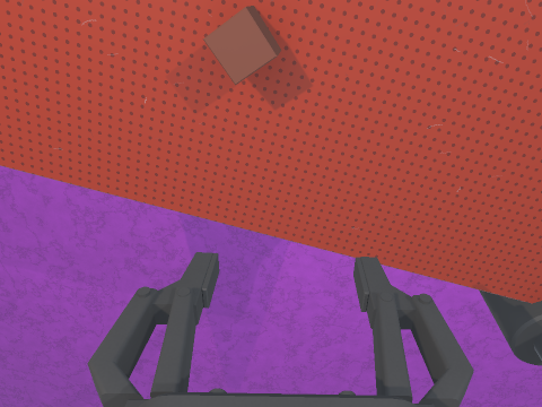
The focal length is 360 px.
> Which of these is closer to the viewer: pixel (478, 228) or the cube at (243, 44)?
It looks like the cube at (243, 44) is nearer.
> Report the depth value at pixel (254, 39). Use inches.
Approximately 9.9 inches.
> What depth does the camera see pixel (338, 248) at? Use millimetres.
It's about 381 millimetres away.
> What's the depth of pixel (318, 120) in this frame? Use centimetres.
Looks like 31.3 centimetres.
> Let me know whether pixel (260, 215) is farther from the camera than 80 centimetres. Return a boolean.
false
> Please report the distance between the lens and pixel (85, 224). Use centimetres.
Roughly 162.2 centimetres.
